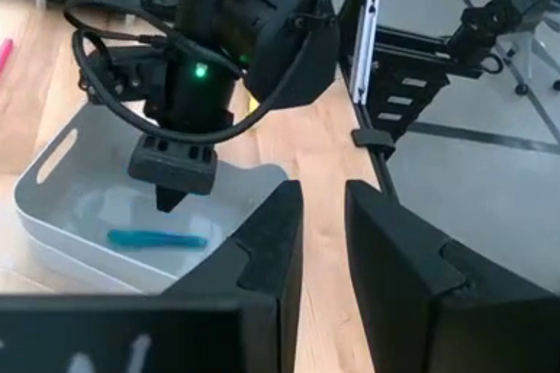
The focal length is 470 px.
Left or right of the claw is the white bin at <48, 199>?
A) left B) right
A) left
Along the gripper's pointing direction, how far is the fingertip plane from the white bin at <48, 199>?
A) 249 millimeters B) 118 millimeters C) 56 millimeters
A) 249 millimeters
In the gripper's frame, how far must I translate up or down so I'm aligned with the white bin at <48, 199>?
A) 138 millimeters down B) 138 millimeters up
A) 138 millimeters down
